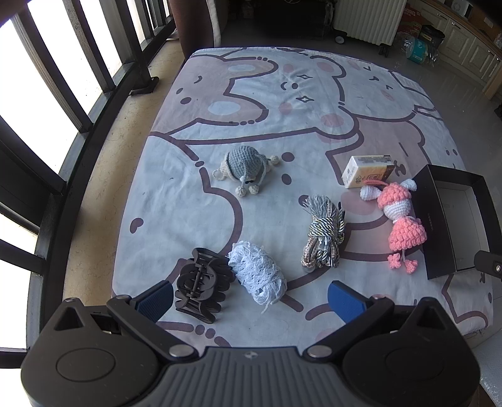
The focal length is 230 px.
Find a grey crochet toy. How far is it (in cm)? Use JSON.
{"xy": [245, 169], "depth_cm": 31.3}
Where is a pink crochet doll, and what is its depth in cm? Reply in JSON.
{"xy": [401, 215], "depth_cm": 29.4}
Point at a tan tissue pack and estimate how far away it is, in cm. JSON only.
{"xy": [367, 170], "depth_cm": 30.4}
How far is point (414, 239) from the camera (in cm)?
27.0
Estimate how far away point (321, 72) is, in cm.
47.3
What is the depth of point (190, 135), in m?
0.40
